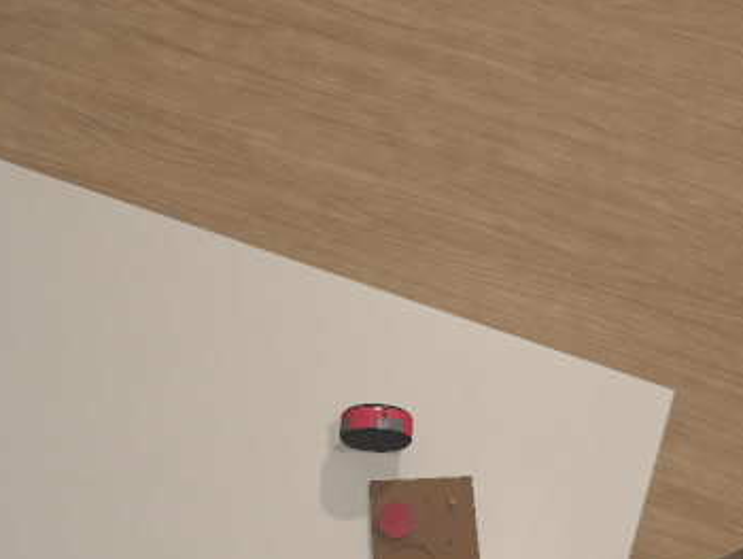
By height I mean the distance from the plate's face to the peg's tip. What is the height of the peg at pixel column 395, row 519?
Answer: 1 cm
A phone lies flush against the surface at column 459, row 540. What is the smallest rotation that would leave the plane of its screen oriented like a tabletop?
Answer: 1 degree
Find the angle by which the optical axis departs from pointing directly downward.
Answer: 27 degrees
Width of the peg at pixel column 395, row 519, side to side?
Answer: 4 cm
